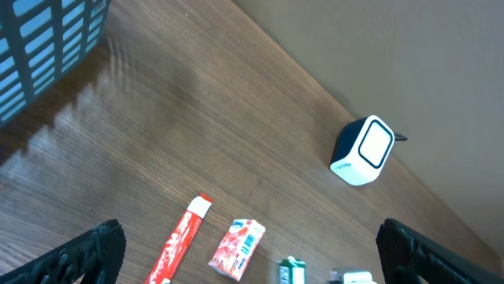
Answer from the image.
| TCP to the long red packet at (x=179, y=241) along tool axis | 16.9 centimeters |
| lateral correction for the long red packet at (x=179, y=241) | left |
